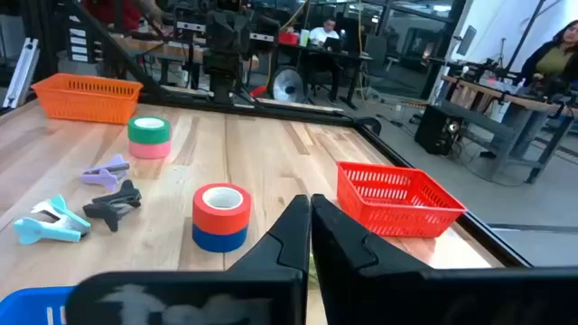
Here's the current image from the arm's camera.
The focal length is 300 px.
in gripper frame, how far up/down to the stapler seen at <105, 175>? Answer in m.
The up/down offset of the stapler seen at <105, 175> from the tool axis, in gripper coordinates, is 0.087 meters down.
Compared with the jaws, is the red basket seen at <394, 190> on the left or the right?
The red basket seen at <394, 190>? right.
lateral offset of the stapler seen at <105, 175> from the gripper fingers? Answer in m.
My estimate is 0.236 meters left.
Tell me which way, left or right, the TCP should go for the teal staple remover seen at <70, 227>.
Should be left.
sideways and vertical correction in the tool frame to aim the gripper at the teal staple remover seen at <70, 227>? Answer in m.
Move the gripper 0.226 meters left and 0.107 meters down.
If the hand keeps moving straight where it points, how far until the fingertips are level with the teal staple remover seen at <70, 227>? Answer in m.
Something like 0.153 meters.
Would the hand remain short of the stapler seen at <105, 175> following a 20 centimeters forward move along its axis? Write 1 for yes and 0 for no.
1
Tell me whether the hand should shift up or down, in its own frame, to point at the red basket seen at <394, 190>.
For pointing at the red basket seen at <394, 190>, the required vertical shift in gripper coordinates is down.
